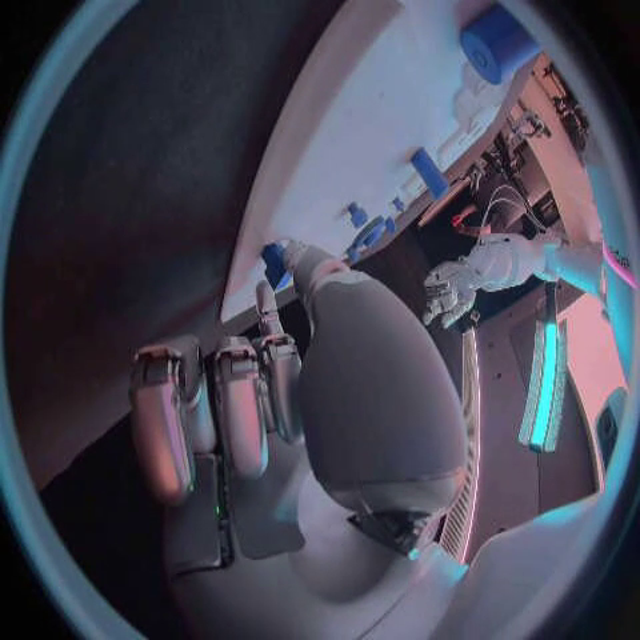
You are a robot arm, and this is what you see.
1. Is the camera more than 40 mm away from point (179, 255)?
yes
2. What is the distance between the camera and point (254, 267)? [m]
0.129 m
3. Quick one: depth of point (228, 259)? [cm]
11.2 cm
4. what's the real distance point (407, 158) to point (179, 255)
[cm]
16.9 cm
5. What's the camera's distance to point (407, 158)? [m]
0.112 m
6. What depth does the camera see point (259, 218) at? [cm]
8.8 cm
